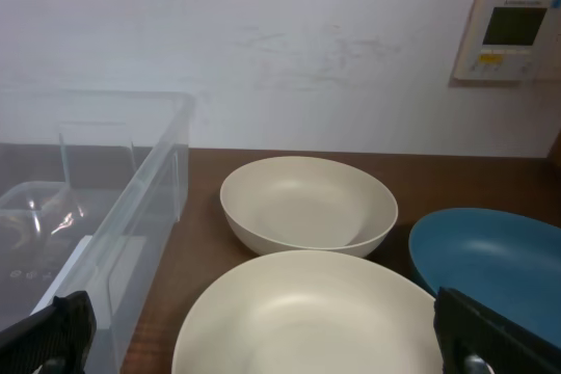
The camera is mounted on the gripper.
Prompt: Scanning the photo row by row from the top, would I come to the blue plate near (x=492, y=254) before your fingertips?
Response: yes

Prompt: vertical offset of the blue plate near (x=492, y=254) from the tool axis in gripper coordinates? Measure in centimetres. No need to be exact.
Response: 15 centimetres down

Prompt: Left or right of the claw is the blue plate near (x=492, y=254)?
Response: right

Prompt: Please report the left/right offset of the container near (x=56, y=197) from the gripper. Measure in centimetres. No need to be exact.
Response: 27 centimetres to the left

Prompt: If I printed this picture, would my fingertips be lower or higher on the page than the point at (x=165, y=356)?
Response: higher

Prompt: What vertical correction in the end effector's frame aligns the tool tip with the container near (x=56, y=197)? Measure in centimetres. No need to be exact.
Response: 13 centimetres down

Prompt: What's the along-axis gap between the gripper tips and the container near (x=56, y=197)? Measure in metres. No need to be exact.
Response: 0.33 metres

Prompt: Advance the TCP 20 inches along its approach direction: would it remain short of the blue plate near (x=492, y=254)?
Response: no

